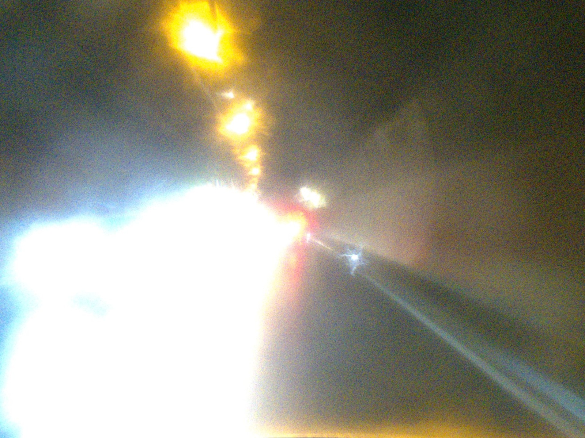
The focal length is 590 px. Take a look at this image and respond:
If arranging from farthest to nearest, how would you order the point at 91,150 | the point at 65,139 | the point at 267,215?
the point at 267,215 > the point at 91,150 > the point at 65,139

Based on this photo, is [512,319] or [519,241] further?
[519,241]

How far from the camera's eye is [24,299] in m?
11.2

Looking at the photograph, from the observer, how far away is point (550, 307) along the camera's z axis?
26.7ft

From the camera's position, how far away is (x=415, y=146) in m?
16.8

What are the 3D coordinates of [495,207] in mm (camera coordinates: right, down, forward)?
(3647, -199, 10487)

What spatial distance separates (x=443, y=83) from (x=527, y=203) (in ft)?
13.6

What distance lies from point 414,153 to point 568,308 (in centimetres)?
1013

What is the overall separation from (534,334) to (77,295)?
887 centimetres

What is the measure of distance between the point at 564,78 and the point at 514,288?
3297 millimetres

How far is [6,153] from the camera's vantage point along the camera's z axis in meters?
13.8

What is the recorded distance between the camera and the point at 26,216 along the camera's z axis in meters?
15.3

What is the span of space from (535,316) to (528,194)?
1904 mm

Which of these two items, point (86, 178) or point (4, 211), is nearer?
point (4, 211)

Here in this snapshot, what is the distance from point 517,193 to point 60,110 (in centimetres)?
1241

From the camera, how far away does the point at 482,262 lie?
11.1 metres

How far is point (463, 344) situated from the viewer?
7388 millimetres

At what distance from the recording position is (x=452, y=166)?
13.7 m

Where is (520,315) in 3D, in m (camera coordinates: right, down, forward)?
(3.37, 1.37, 8.66)

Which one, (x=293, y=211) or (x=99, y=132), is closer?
(x=99, y=132)

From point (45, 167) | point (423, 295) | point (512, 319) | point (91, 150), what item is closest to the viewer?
point (512, 319)

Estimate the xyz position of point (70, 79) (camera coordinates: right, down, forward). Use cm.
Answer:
(-577, -346, 1548)

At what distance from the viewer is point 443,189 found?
1469 cm
